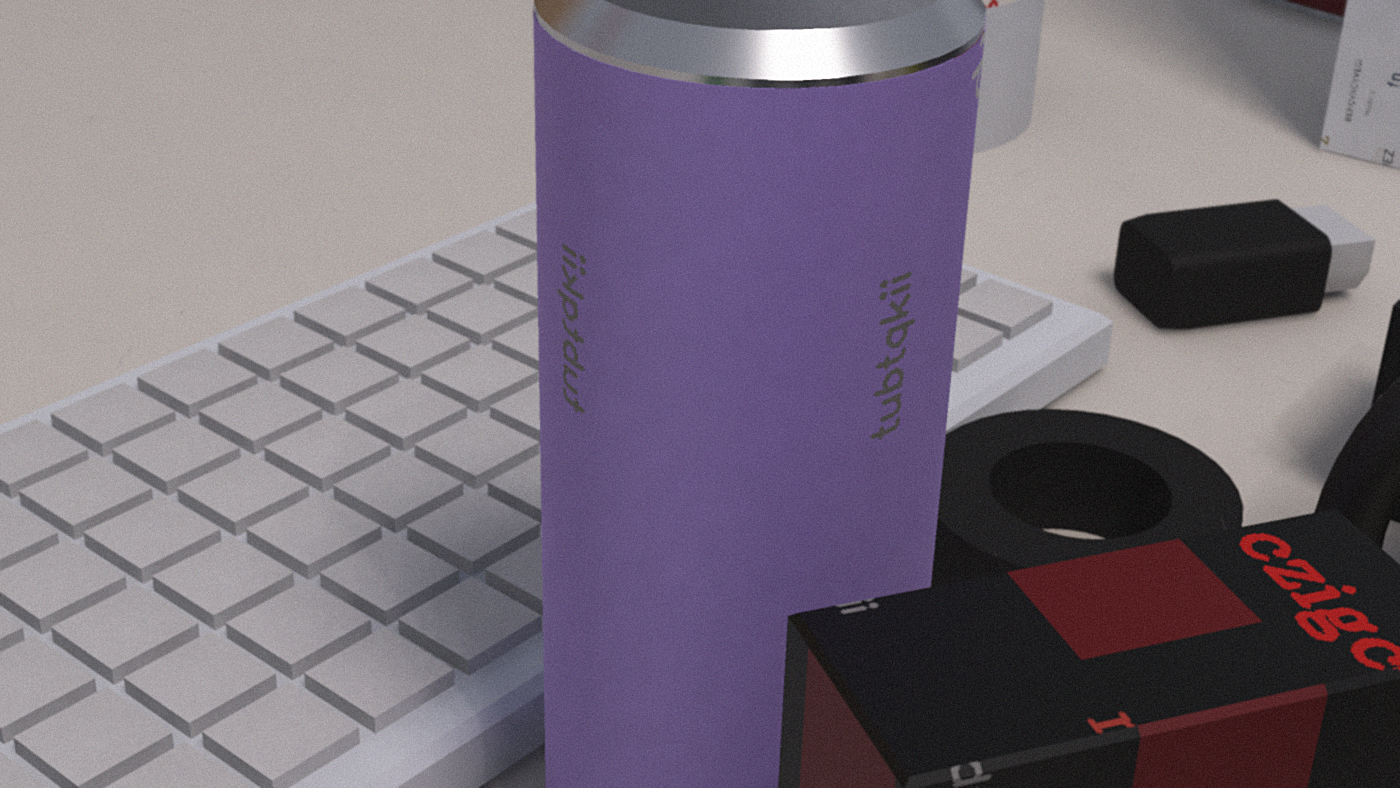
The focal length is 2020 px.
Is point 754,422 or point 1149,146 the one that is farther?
point 1149,146

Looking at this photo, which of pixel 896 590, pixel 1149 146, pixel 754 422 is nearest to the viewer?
pixel 754 422

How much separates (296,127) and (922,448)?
0.329 m

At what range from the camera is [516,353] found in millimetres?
399

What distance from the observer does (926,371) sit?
244mm

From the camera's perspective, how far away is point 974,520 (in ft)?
1.133

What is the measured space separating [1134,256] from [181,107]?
0.858ft

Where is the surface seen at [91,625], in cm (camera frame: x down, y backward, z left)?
(3.6, -31.6, 9.5)

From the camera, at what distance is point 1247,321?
453 mm

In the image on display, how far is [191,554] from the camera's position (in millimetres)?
338

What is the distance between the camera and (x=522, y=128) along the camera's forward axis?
1.784 feet

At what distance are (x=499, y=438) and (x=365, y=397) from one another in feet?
0.106

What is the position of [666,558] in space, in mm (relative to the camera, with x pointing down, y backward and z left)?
(20, -247, 4)

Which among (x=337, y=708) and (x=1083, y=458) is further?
(x=1083, y=458)

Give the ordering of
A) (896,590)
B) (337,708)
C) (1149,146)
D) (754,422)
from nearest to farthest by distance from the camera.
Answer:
(754,422) → (896,590) → (337,708) → (1149,146)

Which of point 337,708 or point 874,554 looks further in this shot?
point 337,708

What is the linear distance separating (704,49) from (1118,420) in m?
0.183

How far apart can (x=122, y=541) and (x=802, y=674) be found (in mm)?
169

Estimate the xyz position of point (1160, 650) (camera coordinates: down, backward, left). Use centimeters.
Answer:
(2.6, -20.3, -4.6)

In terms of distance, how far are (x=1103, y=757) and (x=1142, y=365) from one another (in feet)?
0.833

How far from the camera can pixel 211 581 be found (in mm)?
327

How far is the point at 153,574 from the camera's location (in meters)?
0.333

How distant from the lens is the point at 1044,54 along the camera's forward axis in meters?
0.605
